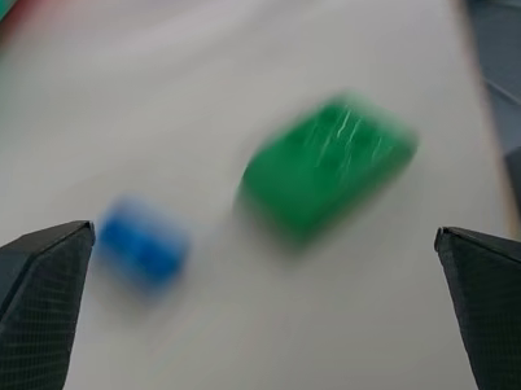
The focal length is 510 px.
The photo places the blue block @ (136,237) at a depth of 16.9 centimeters.
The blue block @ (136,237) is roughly 3.2 centimeters across.
